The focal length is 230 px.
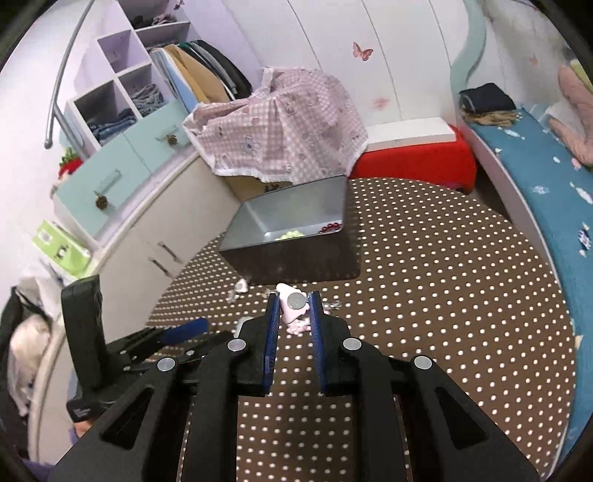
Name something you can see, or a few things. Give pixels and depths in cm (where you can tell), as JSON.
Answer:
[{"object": "blue bench", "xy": [549, 192]}, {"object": "pink charm", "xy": [293, 310], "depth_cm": 12.4}, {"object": "red stool", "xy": [415, 159], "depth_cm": 102.6}, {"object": "dark metal box", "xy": [297, 237]}]

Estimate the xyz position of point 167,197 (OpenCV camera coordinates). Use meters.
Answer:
(-0.490, -0.195, 0.790)

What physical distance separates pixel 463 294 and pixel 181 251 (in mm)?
907

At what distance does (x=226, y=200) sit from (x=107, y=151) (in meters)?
0.621

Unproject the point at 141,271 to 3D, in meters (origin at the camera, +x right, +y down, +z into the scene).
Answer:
(-0.533, 0.085, 0.684)

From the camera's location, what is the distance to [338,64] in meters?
1.034

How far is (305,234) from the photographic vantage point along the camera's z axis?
30.9cm

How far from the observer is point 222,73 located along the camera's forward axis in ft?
3.305

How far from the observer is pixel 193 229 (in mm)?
899

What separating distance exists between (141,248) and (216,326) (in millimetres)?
622

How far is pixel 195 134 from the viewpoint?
0.878 meters

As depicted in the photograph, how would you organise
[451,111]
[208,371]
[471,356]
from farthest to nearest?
1. [451,111]
2. [471,356]
3. [208,371]

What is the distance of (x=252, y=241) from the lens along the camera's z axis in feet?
1.015

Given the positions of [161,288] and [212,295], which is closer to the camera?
[212,295]

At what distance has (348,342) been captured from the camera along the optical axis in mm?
78

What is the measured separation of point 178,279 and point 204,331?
0.581ft

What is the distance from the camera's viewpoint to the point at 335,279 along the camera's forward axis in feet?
0.778

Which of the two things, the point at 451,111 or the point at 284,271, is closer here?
the point at 284,271
